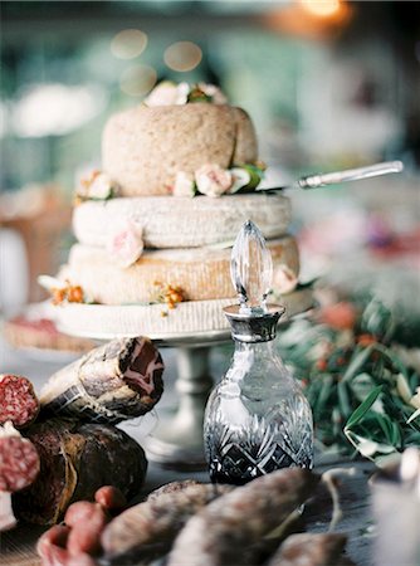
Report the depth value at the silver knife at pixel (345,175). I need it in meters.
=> I'd say 1.492 meters.
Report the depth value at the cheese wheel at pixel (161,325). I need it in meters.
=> I'd say 1.460 meters.
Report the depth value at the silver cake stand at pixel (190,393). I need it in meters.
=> I'd say 1.580 meters.
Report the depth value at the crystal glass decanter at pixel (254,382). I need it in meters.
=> I'd say 1.284 meters.
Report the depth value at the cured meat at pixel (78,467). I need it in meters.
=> I'd say 1.293 meters.
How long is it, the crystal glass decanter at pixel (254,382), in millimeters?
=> Looks like 251 millimeters.
